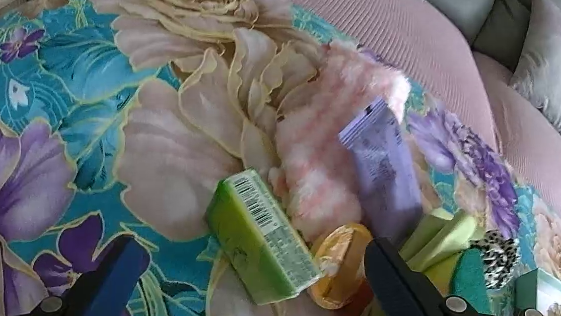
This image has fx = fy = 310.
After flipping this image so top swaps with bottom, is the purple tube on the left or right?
Right

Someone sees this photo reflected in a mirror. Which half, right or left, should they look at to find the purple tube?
Left

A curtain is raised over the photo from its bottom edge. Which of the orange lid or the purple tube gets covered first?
The orange lid

